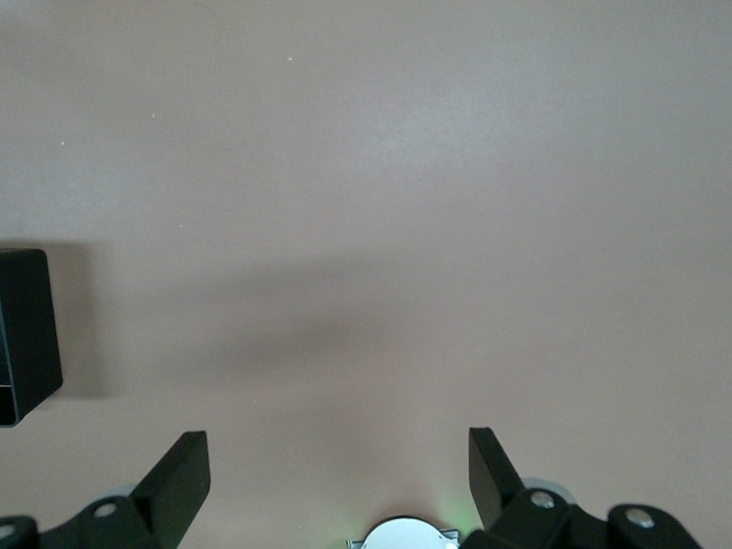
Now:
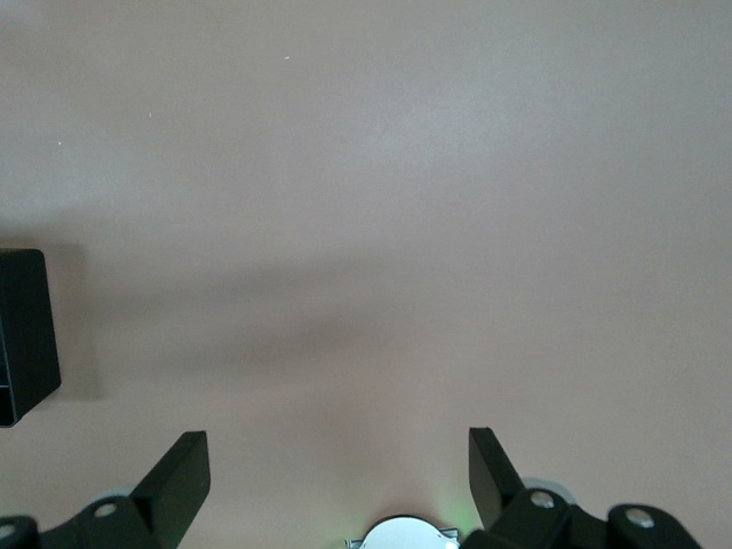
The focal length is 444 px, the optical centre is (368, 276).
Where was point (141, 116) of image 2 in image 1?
[144, 116]
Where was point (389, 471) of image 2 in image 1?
[390, 472]
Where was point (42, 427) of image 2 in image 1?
[43, 427]
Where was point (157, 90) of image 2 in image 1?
[160, 91]
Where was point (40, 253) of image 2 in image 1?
[42, 253]
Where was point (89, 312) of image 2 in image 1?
[91, 312]
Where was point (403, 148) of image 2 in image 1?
[405, 149]
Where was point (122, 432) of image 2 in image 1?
[124, 432]
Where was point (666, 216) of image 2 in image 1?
[666, 218]
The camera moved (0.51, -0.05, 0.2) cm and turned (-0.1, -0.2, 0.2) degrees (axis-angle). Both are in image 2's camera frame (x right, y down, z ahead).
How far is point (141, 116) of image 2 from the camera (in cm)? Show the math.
In image 1: (144, 116)
Lens distortion: small
Without the rotation = (144, 116) rotated by (0.1, 0.2, -0.2) degrees = (145, 116)
Parallax in x = 145 - 141 = 4 px, too small to triangulate
Estimated depth: about 61.2 cm
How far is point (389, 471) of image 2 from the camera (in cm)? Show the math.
In image 1: (390, 472)
Lens distortion: small
Without the rotation = (390, 472) rotated by (0.1, 0.2, -0.2) degrees = (392, 471)
Parallax in x = 392 - 389 = 3 px, too small to triangulate
Estimated depth: about 71.4 cm
